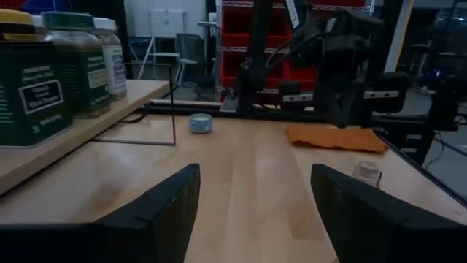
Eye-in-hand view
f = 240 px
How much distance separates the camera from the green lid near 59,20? 240 millimetres
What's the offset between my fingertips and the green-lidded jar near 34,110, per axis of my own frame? left: 183 millimetres; up: 6 millimetres; forward: 99 millimetres
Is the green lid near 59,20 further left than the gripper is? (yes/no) yes
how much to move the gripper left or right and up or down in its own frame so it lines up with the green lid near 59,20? left: 191 millimetres; up: 83 millimetres
